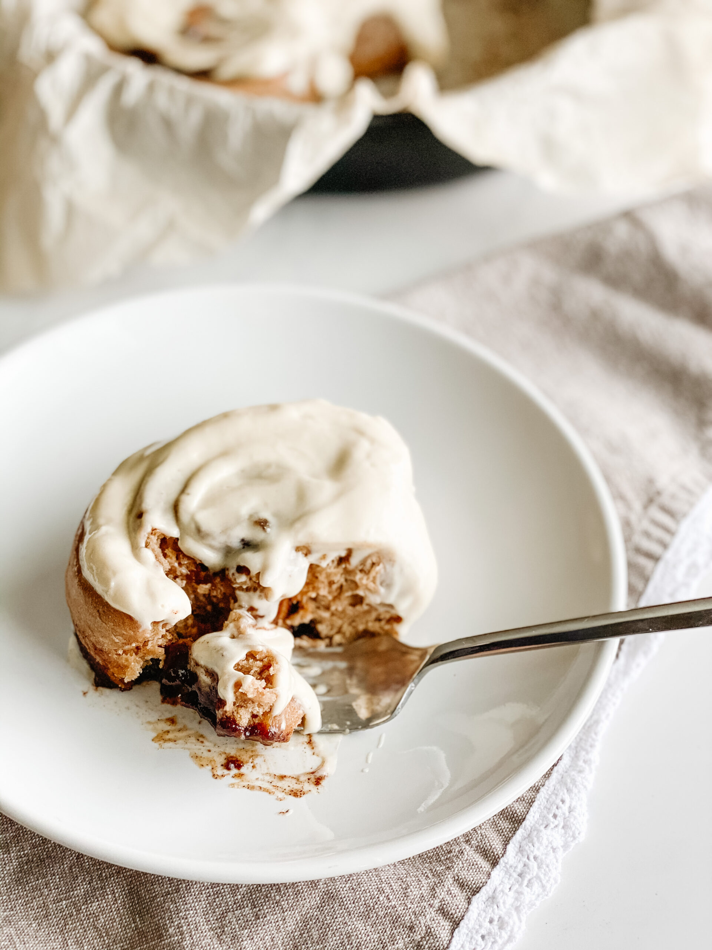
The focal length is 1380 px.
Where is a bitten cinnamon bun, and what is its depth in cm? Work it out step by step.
Position in the image: (249, 560)
Edges: (81, 648), (411, 471)
Size in the image = √((411 - 81)² + (648 - 471)²) = 374 px
Real size ≈ 10.3 cm
Depth = focal length × real size / size in the image = 1380 × 10.3 / 374 = 38.0 cm
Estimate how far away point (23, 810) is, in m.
0.334
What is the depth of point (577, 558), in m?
0.407
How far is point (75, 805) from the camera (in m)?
0.343
